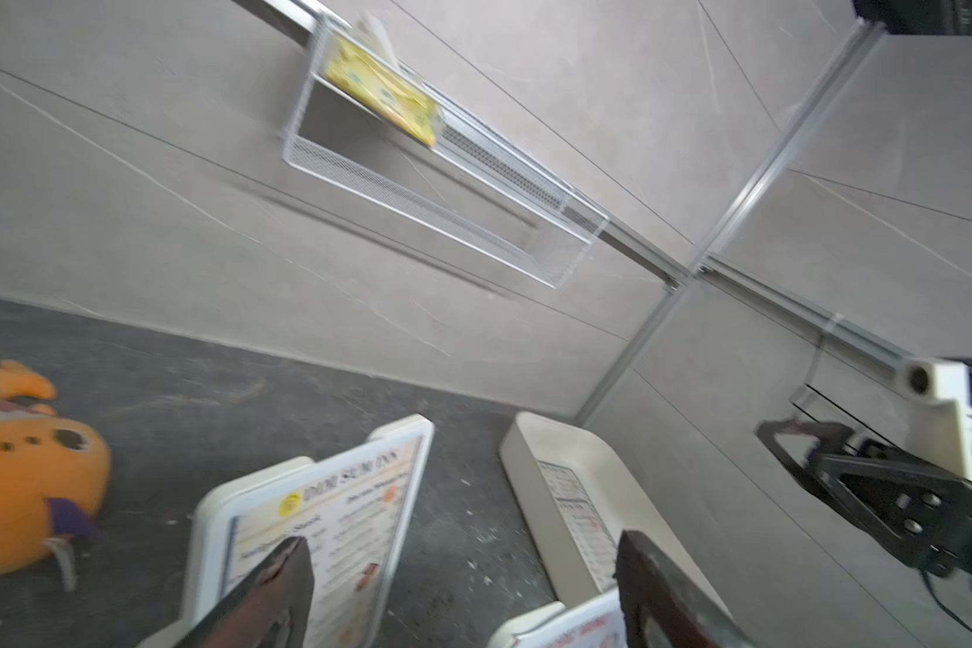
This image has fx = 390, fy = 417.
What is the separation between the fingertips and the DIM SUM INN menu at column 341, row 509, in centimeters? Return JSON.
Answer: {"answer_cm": 17.9}
